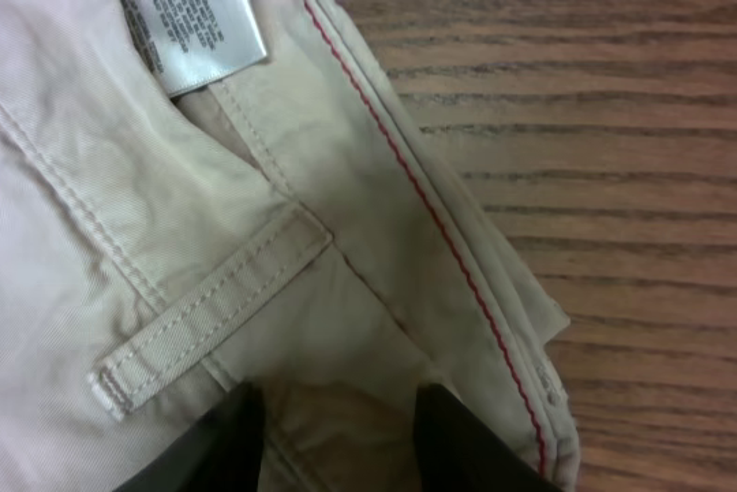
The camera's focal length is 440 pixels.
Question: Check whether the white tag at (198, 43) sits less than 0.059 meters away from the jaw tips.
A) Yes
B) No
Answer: B

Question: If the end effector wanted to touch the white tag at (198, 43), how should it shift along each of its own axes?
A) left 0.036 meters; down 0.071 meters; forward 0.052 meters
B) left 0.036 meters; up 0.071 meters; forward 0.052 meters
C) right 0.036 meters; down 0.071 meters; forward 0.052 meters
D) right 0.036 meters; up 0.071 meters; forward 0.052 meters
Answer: B

